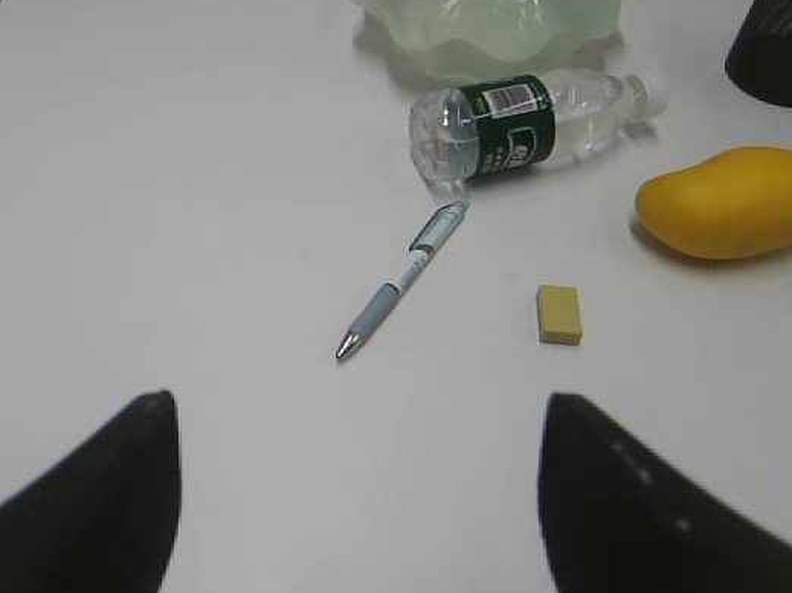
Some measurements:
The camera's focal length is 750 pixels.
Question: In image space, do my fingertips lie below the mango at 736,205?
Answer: Yes.

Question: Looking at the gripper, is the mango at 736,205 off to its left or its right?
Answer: Going by the photo, right.

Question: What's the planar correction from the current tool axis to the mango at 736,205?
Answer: Move the gripper 0.218 metres right and 0.057 metres down.

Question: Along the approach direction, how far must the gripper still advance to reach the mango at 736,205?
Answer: 0.304 metres ahead.

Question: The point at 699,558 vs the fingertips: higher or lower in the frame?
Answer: In the frame, the point at 699,558 appears lower than the fingertips.

